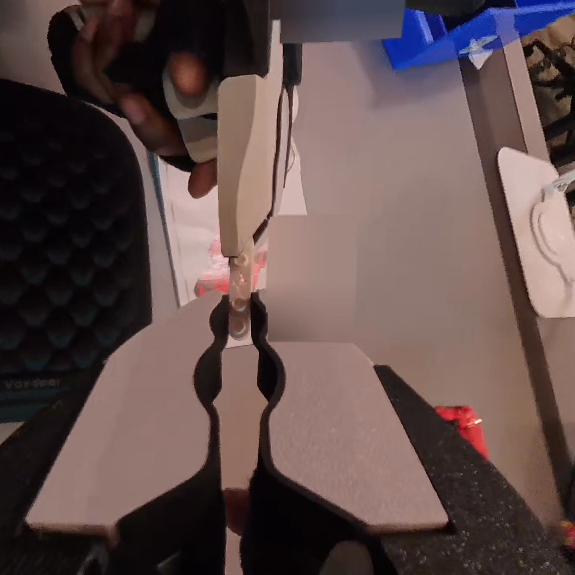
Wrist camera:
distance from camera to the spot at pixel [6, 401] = 19 cm
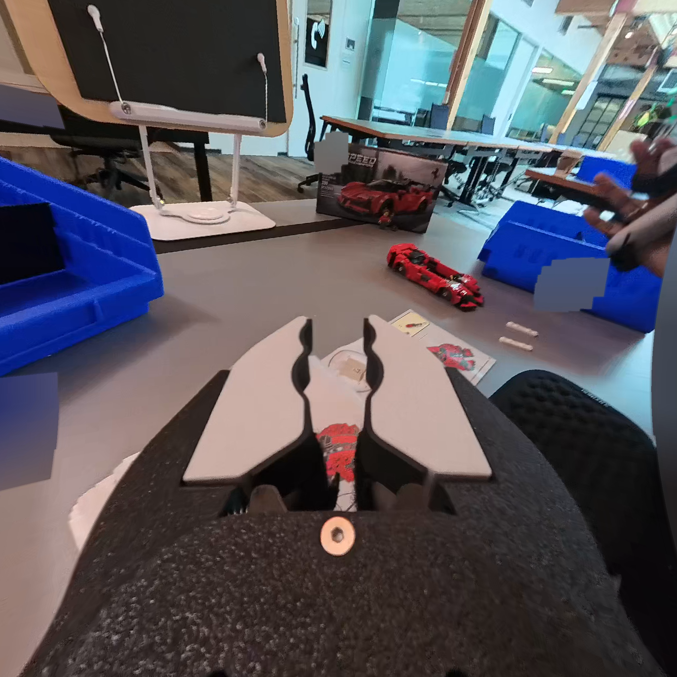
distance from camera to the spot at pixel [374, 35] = 452 cm
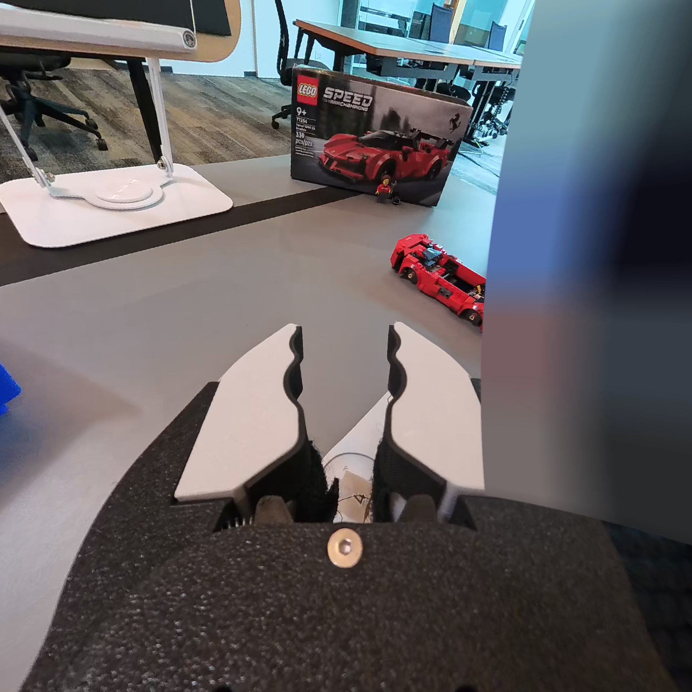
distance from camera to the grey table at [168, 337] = 25 cm
